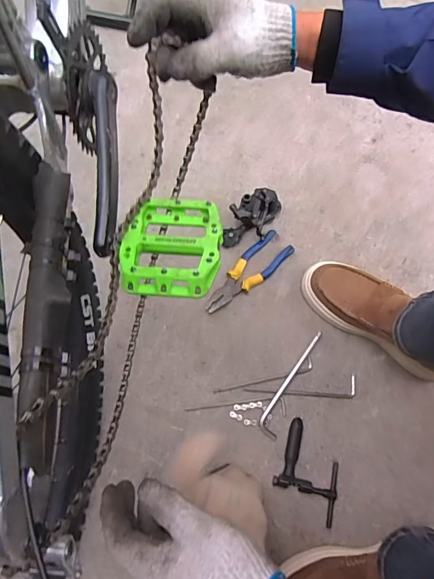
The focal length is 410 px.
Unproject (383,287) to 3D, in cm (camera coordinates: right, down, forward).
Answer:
(27.1, -0.3, 66.3)

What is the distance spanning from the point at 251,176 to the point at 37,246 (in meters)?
0.537

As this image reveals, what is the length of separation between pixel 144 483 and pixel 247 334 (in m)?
0.366

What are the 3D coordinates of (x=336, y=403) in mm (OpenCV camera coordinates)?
(197, 187, 674)

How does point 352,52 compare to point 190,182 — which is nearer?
point 352,52

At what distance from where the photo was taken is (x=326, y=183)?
0.810m

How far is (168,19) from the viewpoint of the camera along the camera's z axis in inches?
15.18

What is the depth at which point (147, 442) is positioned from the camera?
0.645 metres

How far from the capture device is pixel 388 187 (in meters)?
0.806

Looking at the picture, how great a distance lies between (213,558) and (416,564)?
23.0 centimetres

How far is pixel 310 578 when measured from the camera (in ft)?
1.790

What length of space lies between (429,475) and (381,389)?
14.4 cm

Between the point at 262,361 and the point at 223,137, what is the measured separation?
46.4 centimetres

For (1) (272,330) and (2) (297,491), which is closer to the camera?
(2) (297,491)

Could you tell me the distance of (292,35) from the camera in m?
0.390

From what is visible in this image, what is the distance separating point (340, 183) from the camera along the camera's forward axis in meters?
0.810

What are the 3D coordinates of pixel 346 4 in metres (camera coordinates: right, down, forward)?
(0.125, -0.276, 0.395)

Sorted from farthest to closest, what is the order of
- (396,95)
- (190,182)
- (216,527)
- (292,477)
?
(190,182) → (292,477) → (396,95) → (216,527)

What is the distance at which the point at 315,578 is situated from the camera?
54.5 cm

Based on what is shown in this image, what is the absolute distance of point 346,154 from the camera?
0.831 meters

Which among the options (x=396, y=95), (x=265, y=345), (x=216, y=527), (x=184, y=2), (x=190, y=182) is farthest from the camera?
(x=190, y=182)

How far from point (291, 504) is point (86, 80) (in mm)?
637

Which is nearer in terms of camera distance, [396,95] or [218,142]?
[396,95]
